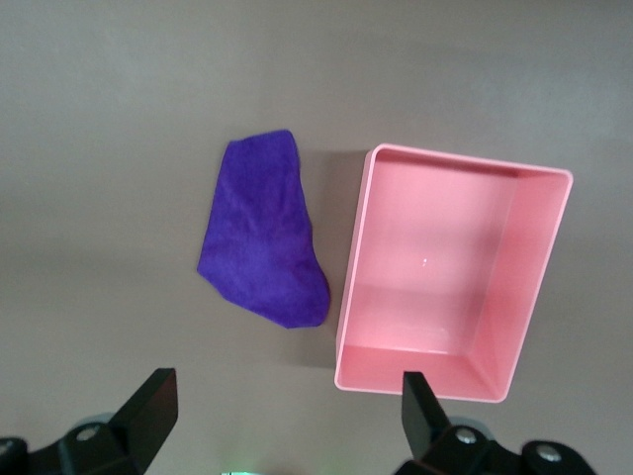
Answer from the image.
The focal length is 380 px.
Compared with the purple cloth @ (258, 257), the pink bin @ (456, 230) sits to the right in the photo.
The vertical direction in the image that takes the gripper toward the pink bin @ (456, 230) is up.
